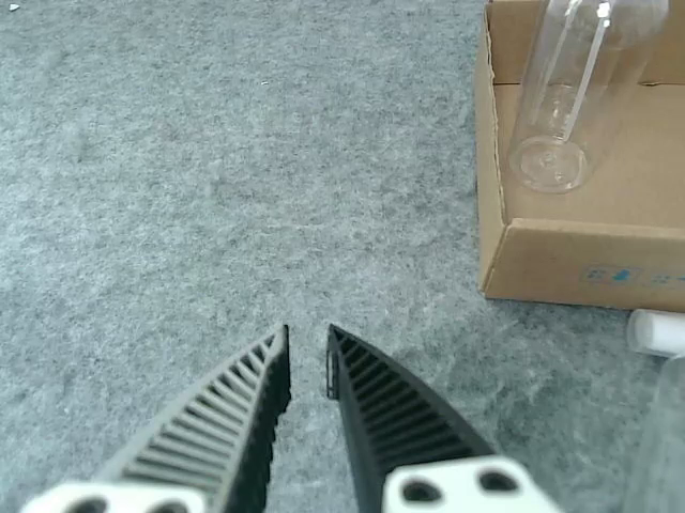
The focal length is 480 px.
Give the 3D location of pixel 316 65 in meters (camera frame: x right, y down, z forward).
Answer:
(-0.017, -0.131, 0.326)

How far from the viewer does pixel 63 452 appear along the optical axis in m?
0.200

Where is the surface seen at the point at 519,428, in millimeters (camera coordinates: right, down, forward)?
(69, 65, 188)

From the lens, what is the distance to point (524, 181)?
25.1 centimetres

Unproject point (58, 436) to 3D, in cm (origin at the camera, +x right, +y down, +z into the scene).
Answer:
(-12.0, 7.5, 20.4)

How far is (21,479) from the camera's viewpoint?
0.196 meters

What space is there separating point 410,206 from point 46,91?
27.6 centimetres

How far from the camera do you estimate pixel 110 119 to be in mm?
317

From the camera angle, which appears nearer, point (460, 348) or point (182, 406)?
point (182, 406)

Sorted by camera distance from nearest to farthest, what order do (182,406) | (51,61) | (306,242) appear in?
(182,406), (306,242), (51,61)

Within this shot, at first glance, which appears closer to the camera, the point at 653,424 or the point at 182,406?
the point at 182,406

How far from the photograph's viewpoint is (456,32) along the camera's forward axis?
1.088ft

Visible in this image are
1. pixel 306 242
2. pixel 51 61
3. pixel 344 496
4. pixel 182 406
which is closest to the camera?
pixel 182 406

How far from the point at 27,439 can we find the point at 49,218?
0.125 m

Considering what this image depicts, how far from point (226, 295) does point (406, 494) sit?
174 millimetres

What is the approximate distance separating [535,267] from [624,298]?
0.139 feet

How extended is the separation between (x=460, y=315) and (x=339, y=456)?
0.261ft

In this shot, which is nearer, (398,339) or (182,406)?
(182,406)

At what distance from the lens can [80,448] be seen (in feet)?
0.659

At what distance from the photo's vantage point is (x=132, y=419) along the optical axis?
205 mm

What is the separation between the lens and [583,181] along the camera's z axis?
24.7cm

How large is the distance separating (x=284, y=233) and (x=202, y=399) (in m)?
0.158

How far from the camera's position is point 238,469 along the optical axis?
8.1 centimetres
